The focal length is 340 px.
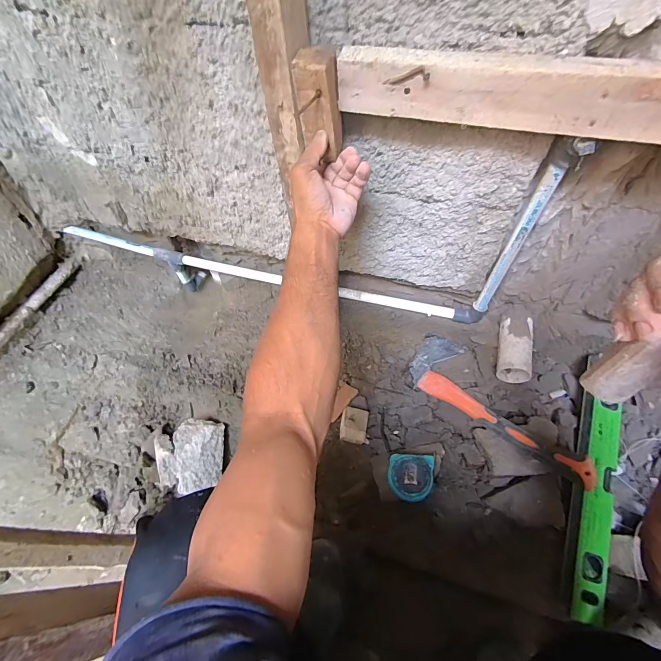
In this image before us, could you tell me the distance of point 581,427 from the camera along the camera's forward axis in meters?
0.640

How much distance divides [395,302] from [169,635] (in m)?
0.676

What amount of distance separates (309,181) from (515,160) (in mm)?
271

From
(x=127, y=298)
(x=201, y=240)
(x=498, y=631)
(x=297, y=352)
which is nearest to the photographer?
(x=297, y=352)

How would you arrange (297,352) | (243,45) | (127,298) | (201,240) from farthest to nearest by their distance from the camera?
(127,298) > (201,240) > (243,45) > (297,352)

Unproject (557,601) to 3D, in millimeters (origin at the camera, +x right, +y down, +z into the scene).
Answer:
(374, 447, 568)

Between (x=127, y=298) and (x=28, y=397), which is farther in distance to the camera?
(x=127, y=298)

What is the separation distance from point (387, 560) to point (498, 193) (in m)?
0.638

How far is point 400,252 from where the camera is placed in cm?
63.3

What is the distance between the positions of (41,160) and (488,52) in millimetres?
869

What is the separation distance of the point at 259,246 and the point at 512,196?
47.4cm

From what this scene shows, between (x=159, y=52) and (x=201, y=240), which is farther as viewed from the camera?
(x=201, y=240)

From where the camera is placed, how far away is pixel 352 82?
1.312 ft

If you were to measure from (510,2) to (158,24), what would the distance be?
42.2cm

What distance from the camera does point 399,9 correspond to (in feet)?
1.197

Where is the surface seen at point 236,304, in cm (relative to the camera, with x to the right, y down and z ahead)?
(-25.7, -7.0, 94.0)

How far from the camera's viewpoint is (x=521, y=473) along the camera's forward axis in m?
0.612

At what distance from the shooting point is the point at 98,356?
87.6 centimetres

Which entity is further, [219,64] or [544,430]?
[544,430]

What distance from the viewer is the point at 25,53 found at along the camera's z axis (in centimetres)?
53.6

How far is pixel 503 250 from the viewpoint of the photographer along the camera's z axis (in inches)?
22.70

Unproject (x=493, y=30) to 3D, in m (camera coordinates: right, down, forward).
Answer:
(0.169, -0.311, 0.356)

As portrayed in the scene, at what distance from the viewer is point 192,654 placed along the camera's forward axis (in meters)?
0.158
